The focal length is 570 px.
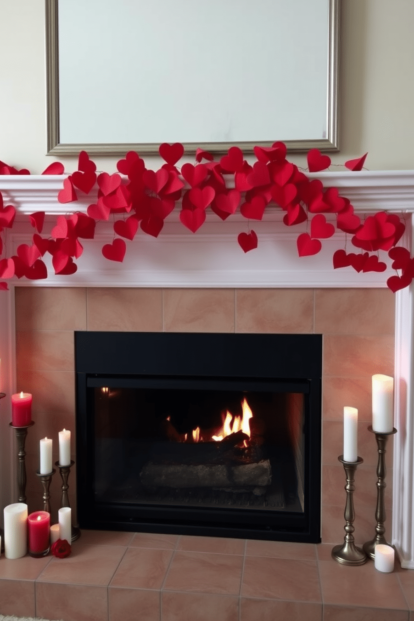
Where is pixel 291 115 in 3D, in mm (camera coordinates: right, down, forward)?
(273, -628, 1831)

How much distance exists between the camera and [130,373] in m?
1.98

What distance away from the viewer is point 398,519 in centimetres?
184

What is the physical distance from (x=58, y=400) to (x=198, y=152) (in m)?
0.98

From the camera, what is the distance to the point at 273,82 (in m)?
1.83

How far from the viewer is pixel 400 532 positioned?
1816 millimetres

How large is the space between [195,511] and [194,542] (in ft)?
0.34

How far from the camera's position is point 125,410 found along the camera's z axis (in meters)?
2.09

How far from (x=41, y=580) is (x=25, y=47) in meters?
1.72

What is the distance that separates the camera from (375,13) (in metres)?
1.78

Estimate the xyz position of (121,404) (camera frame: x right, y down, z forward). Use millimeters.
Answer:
(-313, 346, 2092)

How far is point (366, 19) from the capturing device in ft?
5.86

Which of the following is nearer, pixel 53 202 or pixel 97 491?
pixel 53 202

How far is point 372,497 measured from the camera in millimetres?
1904

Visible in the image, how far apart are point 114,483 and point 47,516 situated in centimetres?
31

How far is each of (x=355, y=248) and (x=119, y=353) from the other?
0.86 metres

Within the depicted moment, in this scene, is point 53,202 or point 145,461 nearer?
point 53,202

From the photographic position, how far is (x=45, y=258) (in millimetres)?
1951

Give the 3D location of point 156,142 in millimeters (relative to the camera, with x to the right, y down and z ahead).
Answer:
(-167, -558, 1881)

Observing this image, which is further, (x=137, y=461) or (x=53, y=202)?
(x=137, y=461)

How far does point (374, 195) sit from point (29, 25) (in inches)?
50.3
